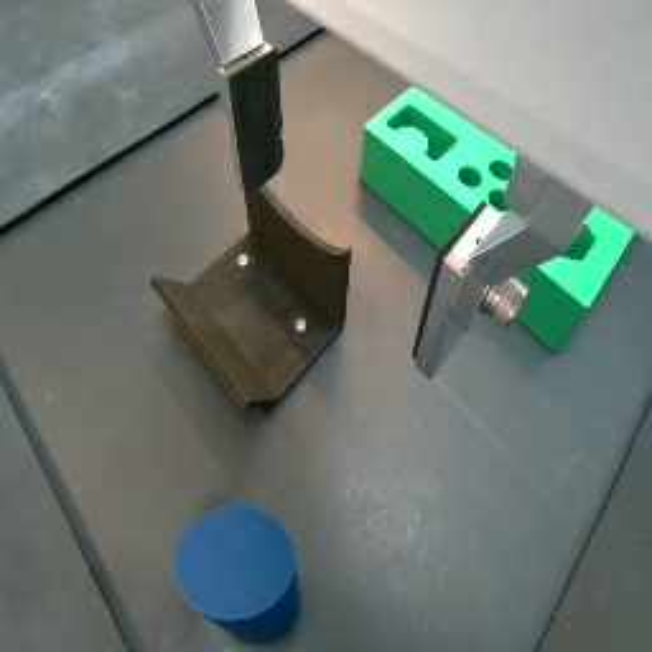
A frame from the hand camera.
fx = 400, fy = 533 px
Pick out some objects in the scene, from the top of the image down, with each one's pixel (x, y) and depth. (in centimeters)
green block with holes: [434, 166]; 36.2 cm
black metal bracket: [266, 309]; 34.5 cm
blue cylinder: [235, 564]; 17.1 cm

